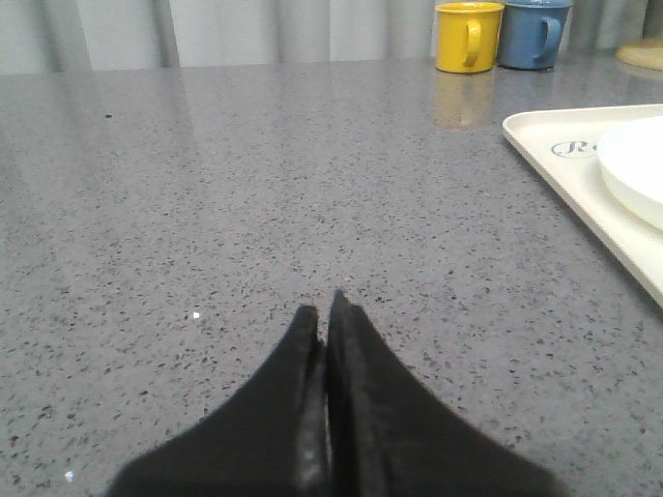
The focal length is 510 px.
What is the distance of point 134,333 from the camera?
0.214 meters

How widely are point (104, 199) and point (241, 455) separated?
1.009ft

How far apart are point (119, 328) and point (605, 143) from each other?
0.302 m

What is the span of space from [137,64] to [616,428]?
68.0cm

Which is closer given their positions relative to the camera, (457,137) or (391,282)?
(391,282)

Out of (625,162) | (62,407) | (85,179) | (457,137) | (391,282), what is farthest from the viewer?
(457,137)

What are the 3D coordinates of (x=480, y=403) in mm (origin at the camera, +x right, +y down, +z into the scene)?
(51, 61, 176)

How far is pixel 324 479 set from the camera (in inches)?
2.70

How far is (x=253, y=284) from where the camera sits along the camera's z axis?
0.793 feet

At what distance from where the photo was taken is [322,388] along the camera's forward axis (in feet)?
0.313

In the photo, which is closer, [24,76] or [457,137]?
[457,137]

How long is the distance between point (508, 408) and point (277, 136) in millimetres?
309

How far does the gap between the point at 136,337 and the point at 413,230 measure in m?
0.150

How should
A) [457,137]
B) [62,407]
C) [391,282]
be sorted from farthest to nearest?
[457,137] → [391,282] → [62,407]

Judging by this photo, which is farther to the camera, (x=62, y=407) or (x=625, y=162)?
(x=625, y=162)

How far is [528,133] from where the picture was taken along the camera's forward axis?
0.403 m

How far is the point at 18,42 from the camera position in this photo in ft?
2.160

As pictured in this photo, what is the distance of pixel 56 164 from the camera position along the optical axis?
1.277 ft

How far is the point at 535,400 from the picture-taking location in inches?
6.93

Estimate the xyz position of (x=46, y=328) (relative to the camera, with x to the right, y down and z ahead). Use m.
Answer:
(-0.123, 0.044, 0.219)

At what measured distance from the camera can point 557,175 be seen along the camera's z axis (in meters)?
0.332

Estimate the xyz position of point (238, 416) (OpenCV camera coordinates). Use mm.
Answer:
(-13, 27, 71)

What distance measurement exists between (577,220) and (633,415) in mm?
138
